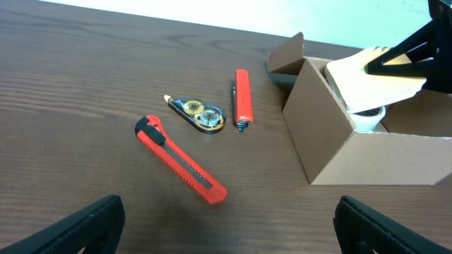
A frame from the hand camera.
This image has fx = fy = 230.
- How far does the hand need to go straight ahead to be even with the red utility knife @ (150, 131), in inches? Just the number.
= 6.9
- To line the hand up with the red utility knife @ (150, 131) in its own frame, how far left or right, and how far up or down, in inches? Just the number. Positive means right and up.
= (-3.7, -2.1)
